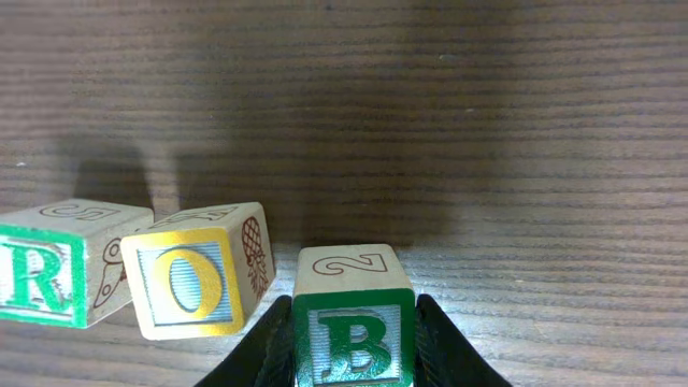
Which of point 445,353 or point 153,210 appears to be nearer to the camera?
point 445,353

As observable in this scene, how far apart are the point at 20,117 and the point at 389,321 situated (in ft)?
0.444

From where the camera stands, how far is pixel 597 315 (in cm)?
11.5

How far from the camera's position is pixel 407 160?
0.360 feet

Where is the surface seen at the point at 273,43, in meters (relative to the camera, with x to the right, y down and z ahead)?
(-0.022, -0.046, 0.106)

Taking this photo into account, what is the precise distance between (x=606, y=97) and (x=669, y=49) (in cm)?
2.0

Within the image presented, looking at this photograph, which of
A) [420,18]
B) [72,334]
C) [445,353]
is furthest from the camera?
[72,334]

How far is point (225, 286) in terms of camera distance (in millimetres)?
89

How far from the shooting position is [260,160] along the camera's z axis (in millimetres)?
113

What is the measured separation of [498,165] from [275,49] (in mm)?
77

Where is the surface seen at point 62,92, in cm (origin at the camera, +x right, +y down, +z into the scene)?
(-9.3, -3.3, 11.3)

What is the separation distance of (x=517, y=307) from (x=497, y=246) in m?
0.023

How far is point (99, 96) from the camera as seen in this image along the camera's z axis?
11.2 centimetres

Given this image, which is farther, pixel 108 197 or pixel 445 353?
pixel 108 197

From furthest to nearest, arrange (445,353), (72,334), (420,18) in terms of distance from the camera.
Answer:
(72,334) → (420,18) → (445,353)

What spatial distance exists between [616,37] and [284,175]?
0.106 metres

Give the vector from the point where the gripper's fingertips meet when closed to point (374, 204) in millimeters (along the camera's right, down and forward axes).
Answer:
(10, -30, 18)

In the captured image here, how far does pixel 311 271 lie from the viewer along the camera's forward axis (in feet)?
0.298

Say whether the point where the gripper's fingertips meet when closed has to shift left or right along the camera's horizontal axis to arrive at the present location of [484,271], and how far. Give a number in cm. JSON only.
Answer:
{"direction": "right", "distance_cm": 4.6}

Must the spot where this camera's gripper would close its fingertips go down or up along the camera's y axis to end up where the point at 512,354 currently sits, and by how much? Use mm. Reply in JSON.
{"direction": "down", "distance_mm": 22}

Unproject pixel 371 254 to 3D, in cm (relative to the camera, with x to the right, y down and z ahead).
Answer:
(0.7, 1.8, 10.3)

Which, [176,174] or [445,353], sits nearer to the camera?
[445,353]

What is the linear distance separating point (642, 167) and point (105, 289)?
0.163 meters

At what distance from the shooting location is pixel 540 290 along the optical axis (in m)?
0.115

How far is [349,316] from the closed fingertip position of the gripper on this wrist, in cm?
1.8

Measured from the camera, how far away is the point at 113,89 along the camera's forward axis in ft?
0.366

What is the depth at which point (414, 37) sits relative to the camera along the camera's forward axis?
103mm
